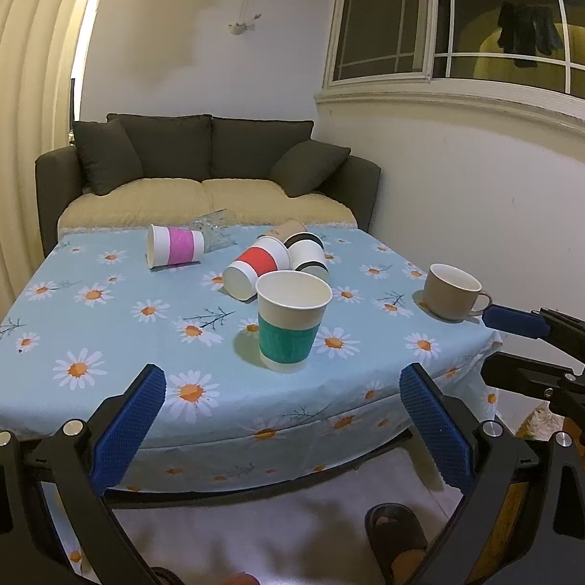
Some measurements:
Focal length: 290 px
The beige mug at x=450, y=292, compared to the green-banded paper cup at x=287, y=341, appears on the right side in the image.
To reach the beige mug at x=450, y=292, the red-banded paper cup at x=265, y=256 would have to move horizontally in the image, toward the right.
the green-banded paper cup at x=287, y=341 is the destination; in depth from the camera, the beige mug at x=450, y=292 goes closer
Camera depth of the green-banded paper cup at x=287, y=341 relative to the red-banded paper cup at x=265, y=256: closer.
